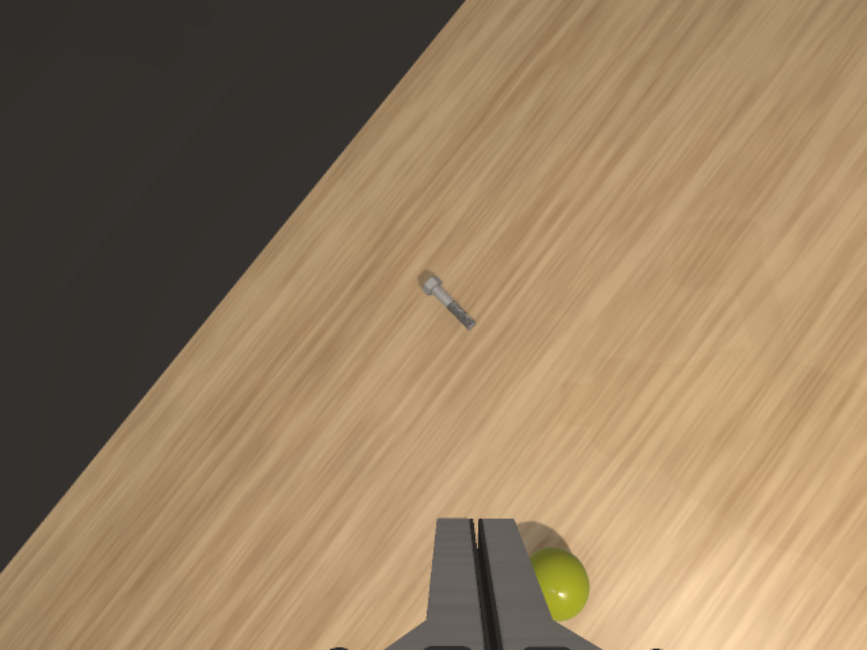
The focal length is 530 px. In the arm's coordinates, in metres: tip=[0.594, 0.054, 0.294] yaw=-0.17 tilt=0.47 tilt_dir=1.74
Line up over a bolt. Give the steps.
Bolt: pixel (447, 301)
Going straight down, the gripper lands at: (504, 464)
Error right in the picture ≈ -0.037 m
Error up in the picture ≈ 0.109 m
Picture right, in the arm's axes = (cos(yaw), sin(yaw)) = (cos(-0.17), sin(-0.17)) = (0.986, -0.169)
Picture up, in the arm's axes = (-sin(yaw), cos(yaw)) = (0.169, 0.986)
Move = error right × picture right + error up × picture up = -0.037 × (0.986, -0.169) + 0.109 × (0.169, 0.986) = (-0.018, 0.114) m
New position = tip + move = (0.594, 0.054) + (-0.018, 0.114) = (0.576, 0.168) m
Length of the move = √((-0.018)² + 0.114²) = 0.115 m
Lined up already (within 0.02 m)? 0.115 ≥ 0.02, so no
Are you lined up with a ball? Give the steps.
Ball: pixel (561, 581)
Going straight down, the gripper lands at: (504, 464)
Error right in the picture ≈ 0.032 m
Error up in the picture ≈ -0.061 m
Picture right, in the arm's axes = (cos(yaw), sin(yaw)) = (cos(-0.17), sin(-0.17)) = (0.986, -0.169)
Picture up, in the arm's axes = (-sin(yaw), cos(yaw)) = (0.169, 0.986)
Move = error right × picture right + error up × picture up = 0.032 × (0.986, -0.169) + (-0.061) × (0.169, 0.986) = (0.021, -0.066) m
New position = tip + move = (0.594, 0.054) + (0.021, -0.066) = (0.615, -0.012) m
Length of the move = √(0.021² + (-0.066)²) = 0.069 m
Lined up (within 0.02 m)? 0.069 ≥ 0.02, so no
